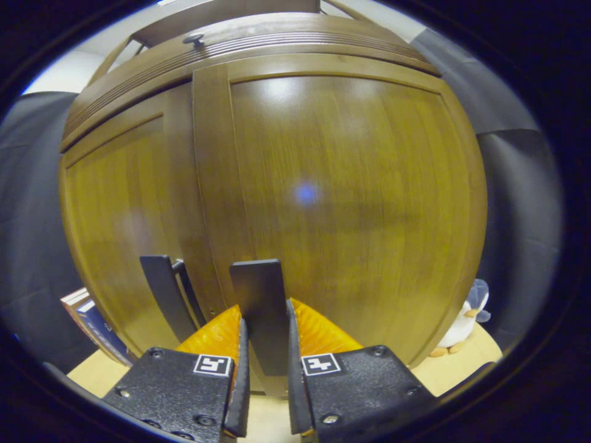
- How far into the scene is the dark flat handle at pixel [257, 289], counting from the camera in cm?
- about 11.3 centimetres
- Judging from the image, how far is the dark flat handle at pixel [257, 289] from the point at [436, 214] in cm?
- about 16.3 centimetres
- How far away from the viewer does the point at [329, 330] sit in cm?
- about 9.4 centimetres
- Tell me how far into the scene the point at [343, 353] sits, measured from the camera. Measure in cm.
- about 6.5 centimetres
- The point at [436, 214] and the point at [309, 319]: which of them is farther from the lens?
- the point at [436, 214]
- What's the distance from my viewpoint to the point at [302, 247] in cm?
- about 14.7 centimetres
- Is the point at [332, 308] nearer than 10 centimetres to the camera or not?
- no
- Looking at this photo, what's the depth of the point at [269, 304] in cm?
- about 11.4 centimetres
